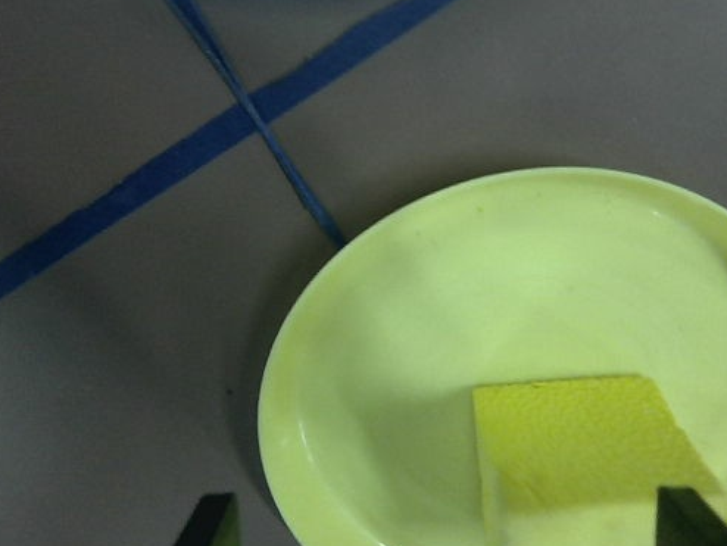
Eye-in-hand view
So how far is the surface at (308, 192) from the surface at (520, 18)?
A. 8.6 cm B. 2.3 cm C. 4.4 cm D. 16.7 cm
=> A.
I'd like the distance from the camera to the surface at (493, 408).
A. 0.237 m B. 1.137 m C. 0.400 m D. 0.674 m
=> A.
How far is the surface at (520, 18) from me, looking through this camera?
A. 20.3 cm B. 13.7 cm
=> A.
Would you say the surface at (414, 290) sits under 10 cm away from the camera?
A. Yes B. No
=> B.
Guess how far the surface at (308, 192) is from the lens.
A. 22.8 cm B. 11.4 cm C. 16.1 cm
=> A.
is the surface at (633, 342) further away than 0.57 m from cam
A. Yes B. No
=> B.
